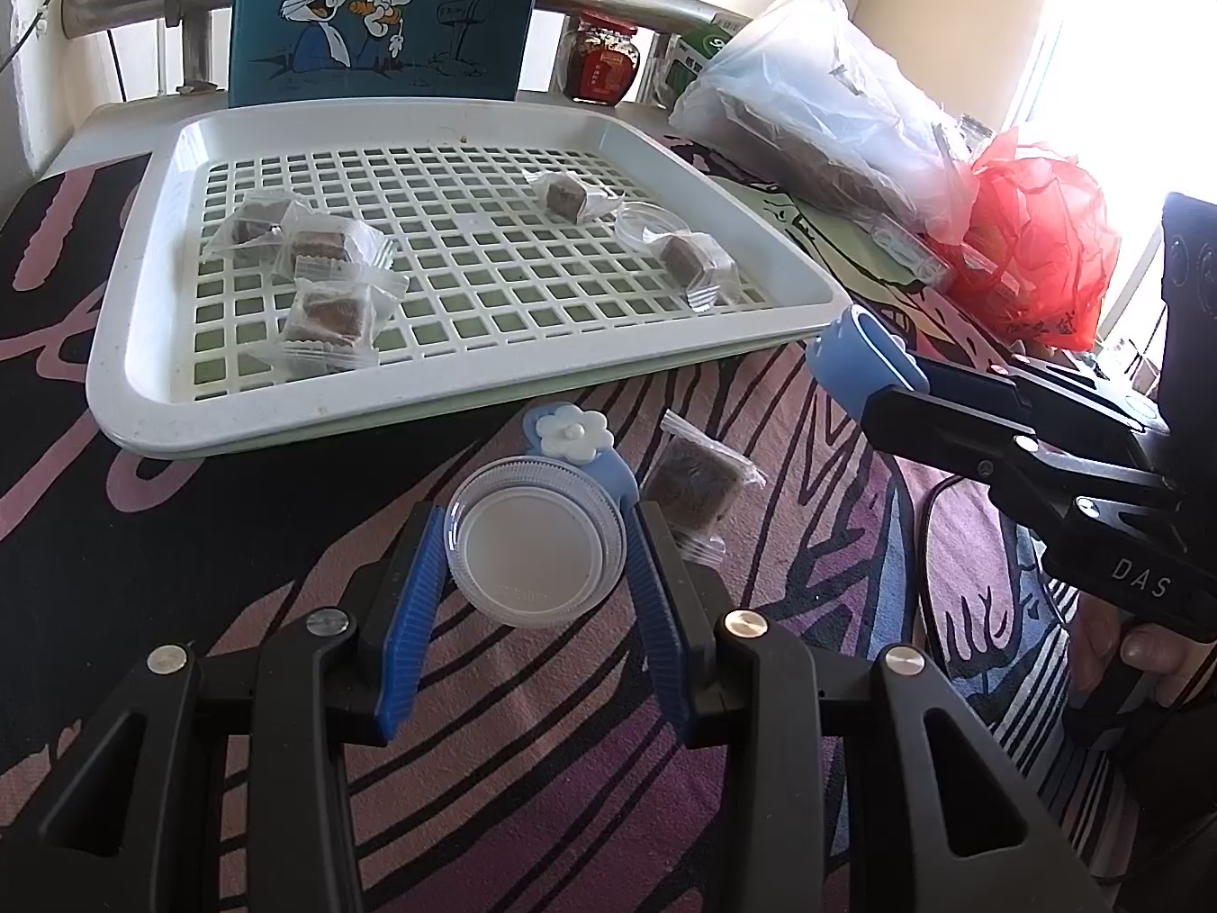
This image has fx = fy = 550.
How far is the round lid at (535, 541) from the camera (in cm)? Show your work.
Actual span ≈ 4.0 cm
Edge pixels: (525, 456), (545, 624)
Apparent span = √((545 - 525)² + (624 - 456)²) = 169 px
Distance = focal length · actual span / apparent span = 550 · 4.0 / 169 = 13.0 cm
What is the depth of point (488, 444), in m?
0.181
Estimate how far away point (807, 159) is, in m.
0.434
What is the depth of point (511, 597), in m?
0.118
